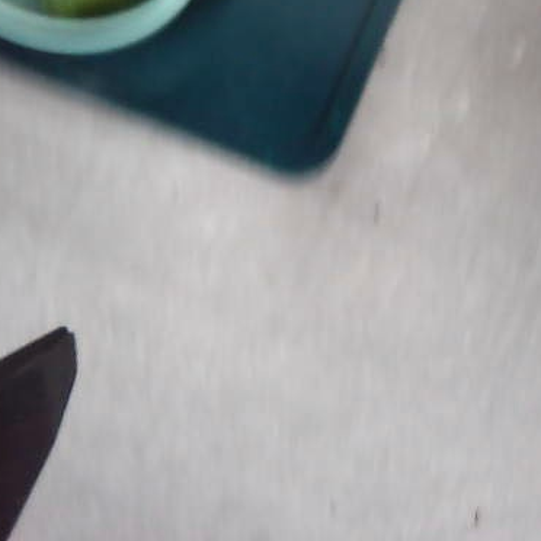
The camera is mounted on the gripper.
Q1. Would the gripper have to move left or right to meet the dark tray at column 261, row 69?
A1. left

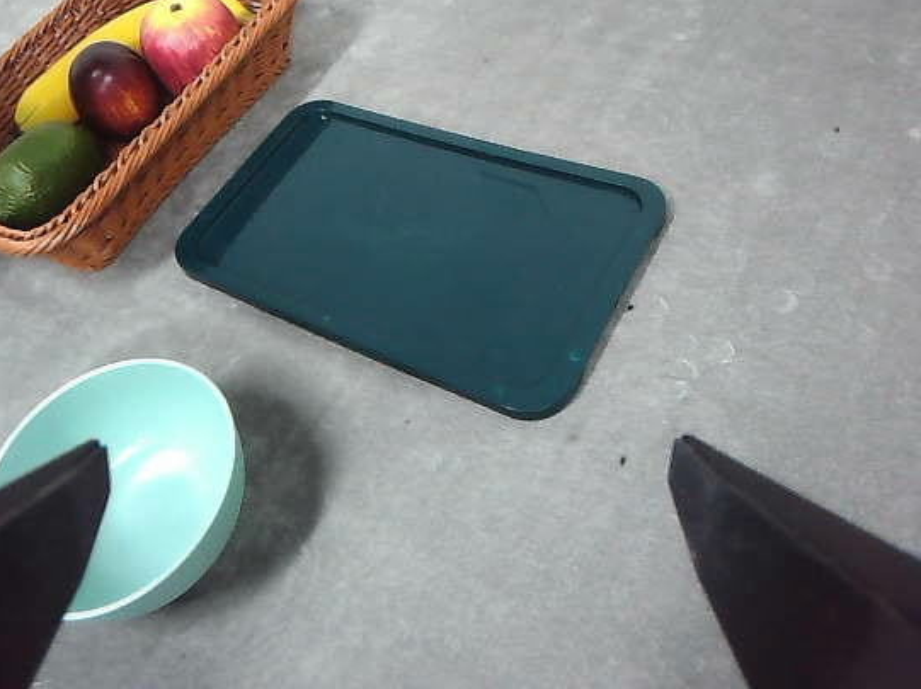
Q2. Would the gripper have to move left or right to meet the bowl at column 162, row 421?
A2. left

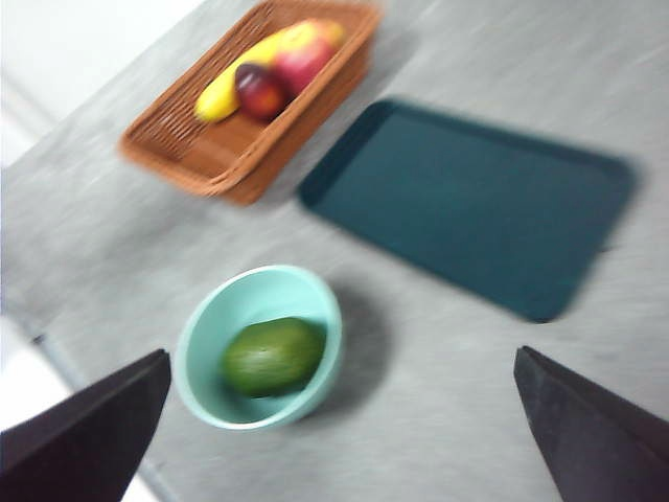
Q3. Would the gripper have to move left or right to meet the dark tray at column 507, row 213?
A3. right

